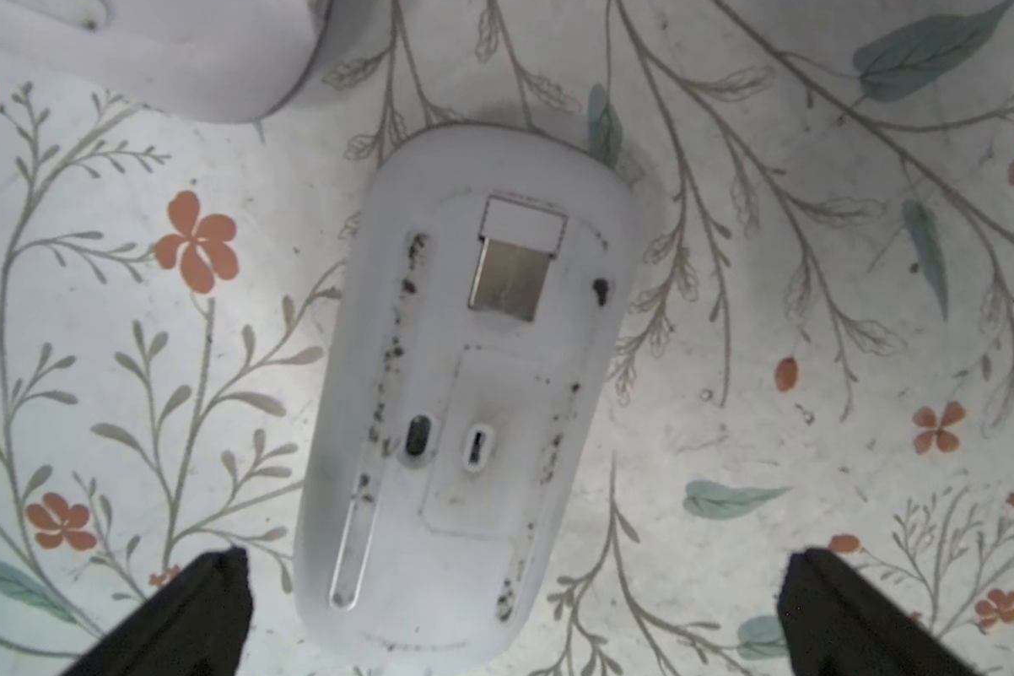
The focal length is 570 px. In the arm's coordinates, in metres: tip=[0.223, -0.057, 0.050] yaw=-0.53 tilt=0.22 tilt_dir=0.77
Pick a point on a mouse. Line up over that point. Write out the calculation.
Mouse: at (499, 231)
Where the gripper would land: (501, 497)
Error right in the image ≈ 0.001 m
Error up in the image ≈ 0.050 m
Image right, in the arm's axes = (cos(yaw), sin(yaw)) = (cos(-0.53), sin(-0.53)) = (0.863, -0.506)
Image up, in the arm's axes = (-sin(yaw), cos(yaw)) = (0.506, 0.863)
Move = error right · image right + error up · image up = 0.001 · (0.863, -0.506) + 0.050 · (0.506, 0.863) = (0.026, 0.043) m
Goal = tip + move = (0.223, -0.057) + (0.026, 0.043) = (0.249, -0.014) m
Length of the move = √(0.026² + 0.043²) = 0.050 m
Lined up to begin with (within 0.02 m)? 0.050 ≥ 0.02, so no
